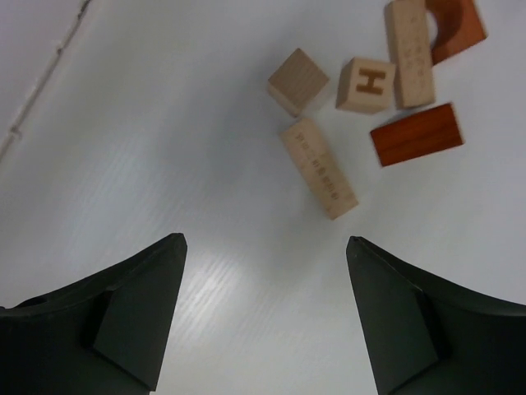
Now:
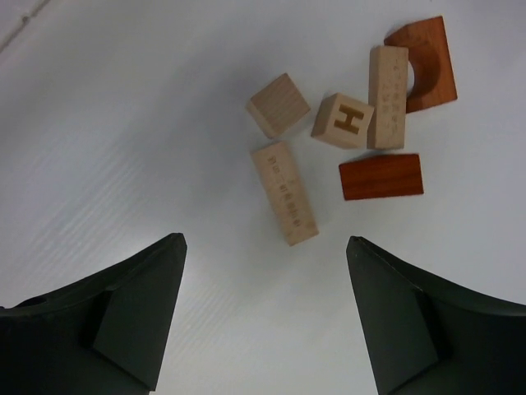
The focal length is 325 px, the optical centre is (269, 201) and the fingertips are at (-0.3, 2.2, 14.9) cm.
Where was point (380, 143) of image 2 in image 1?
[409, 101]
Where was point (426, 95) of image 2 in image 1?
[451, 41]
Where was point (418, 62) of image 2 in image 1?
[438, 9]
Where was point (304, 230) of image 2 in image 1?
[343, 202]
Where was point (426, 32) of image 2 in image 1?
out of view
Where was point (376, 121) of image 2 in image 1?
[400, 79]
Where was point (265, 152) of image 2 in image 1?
[292, 131]
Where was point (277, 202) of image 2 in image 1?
[312, 178]
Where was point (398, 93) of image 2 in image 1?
[420, 46]
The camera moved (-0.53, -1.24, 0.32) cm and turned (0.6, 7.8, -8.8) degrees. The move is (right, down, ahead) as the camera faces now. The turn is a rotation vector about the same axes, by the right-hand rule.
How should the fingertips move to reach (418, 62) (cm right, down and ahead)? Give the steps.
Match in image 1: (438, 9)
Lens distortion: small
Corrected for the turn = (438, 9) rotated by (-0.6, -7.8, 8.8) degrees = (409, 48)
Parallax in y = 48 - 62 = -14 px
Pixels from centre = 48 - 201 = -153 px
Depth = (focal length * move down - pixels from centre * move ahead) / parallax = (325 * (-1.24) - (-153) * 0.32) / (-14) = (-403 - (-48.96)) / (-14) = -354.04 / (-14) = 25.3 cm
Right of the camera: about 11.8 cm
Down from the camera: about -10.9 cm
Offset = (right, down, depth) - fingertips = (11.8, -10.9, 25.3) - (-0.3, 2.2, 14.9) = (12.1, -13.1, 10.4) cm
Would the fingertips close on that exact spot? no
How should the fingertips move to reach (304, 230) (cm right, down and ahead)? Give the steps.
Match in image 1: (343, 202)
Lens distortion: small
Corrected for the turn = (343, 202) rotated by (-0.6, -7.8, 8.8) degrees = (297, 213)
Parallax in y = 213 - 230 = -17 px
Pixels from centre = 213 - 201 = 12 px
Depth = (focal length * move down - pixels from centre * move ahead) / parallax = (325 * (-1.24) - 12 * 0.32) / (-17) = (-403 - 3.84) / (-17) = -406.84 / (-17) = 23.9 cm
Right of the camera = (x - centre x) * depth / focal length = (304 - 269) * 23.9 / 325 = 2.6 cm
Down from the camera = (y - centre y) * depth / focal length = (230 - 201) * 23.9 / 325 = 2.1 cm
Offset = (right, down, depth) - fingertips = (2.6, 2.1, 23.9) - (-0.3, 2.2, 14.9) = (2.9, -0.1, 9.0) cm
Would the fingertips close on that exact spot? no
